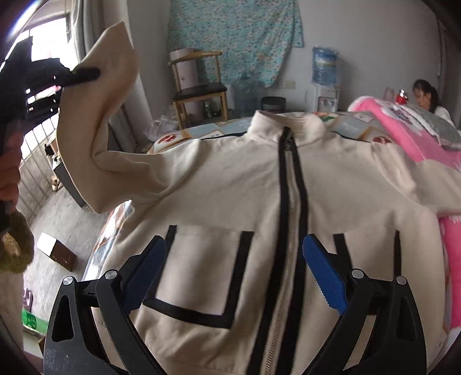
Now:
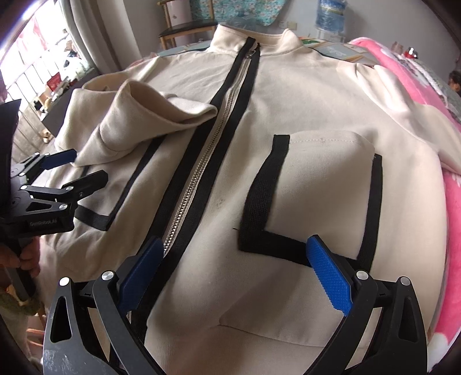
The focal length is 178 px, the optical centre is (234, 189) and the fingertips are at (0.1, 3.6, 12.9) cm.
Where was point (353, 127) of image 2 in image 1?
[380, 214]
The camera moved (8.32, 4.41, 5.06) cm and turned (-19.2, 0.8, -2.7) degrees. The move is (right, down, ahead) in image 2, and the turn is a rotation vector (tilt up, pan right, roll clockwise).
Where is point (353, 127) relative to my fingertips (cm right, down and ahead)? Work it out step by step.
In image 1: (380, 214)
Lens distortion: too large to triangulate
Depth by eye ≈ 14.4 cm
Right of the camera ≈ 12.2 cm
Down from the camera ≈ -6.3 cm
From the fingertips = (right, down, depth) - fingertips = (12.2, -6.3, 14.4) - (0.1, 3.6, 12.9) = (12.1, -9.9, 1.5) cm
Between the fingers? no
